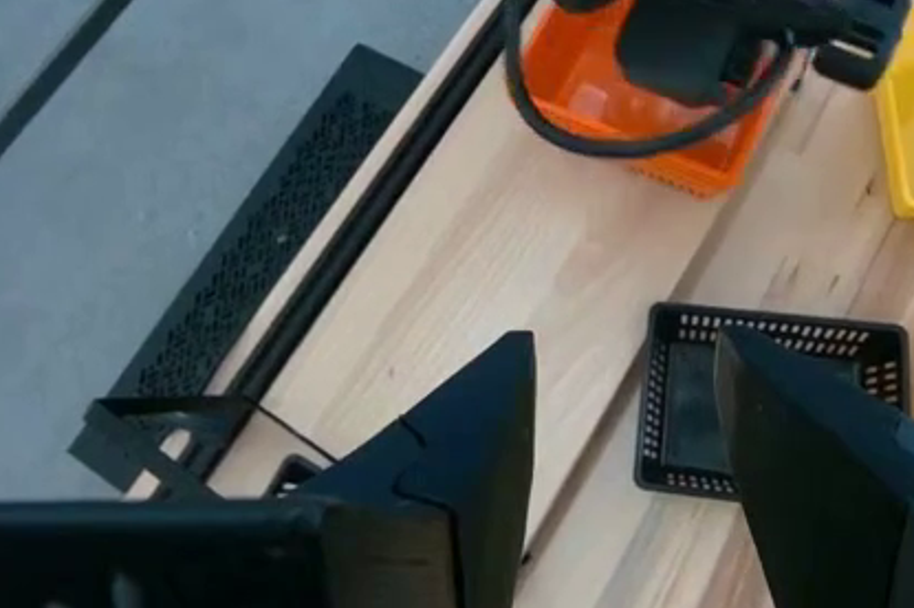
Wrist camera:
(1) If I want the jaws centered on the black basket at (679, 459) vertically in the wrist view, how far up or down do I go?
Solution: down 9.5in
(2) tcp to the orange basket at (586, 98) along the approach axis, how far
Solution: 17.2in
(3) What distance is the black basket at (679, 459) from the camera at?
Solution: 18.4in
(4) From the jaws, how far left or right is the black basket at (679, 459)?
Solution: right 2.7in
